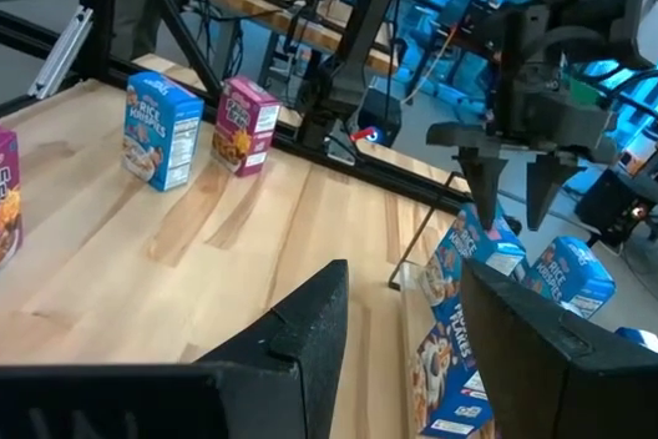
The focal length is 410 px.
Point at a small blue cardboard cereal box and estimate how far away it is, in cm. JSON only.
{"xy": [567, 276], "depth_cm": 42.6}
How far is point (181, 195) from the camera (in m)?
0.510
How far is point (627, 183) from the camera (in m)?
3.255
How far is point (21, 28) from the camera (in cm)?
65.5
